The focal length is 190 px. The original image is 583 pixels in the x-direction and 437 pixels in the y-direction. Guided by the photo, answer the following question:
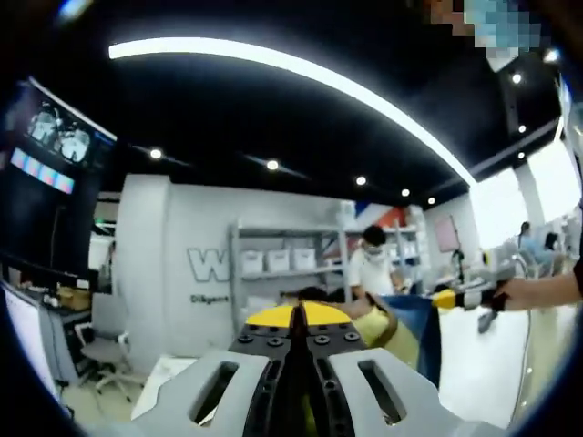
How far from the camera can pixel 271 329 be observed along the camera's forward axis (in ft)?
0.247

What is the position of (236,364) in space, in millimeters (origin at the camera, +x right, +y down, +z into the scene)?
(-20, 50, 50)

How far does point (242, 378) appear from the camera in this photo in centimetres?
4.4

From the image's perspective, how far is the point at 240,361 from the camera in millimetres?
51

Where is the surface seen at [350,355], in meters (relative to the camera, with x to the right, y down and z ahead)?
(0.019, 0.048, 0.053)

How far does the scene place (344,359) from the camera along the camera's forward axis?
0.052 metres

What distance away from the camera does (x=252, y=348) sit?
0.060 metres

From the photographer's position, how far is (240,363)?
5.0 cm

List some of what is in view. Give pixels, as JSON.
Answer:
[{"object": "garment", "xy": [405, 328]}]

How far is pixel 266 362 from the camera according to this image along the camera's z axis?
2.03 inches

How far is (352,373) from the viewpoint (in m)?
0.045
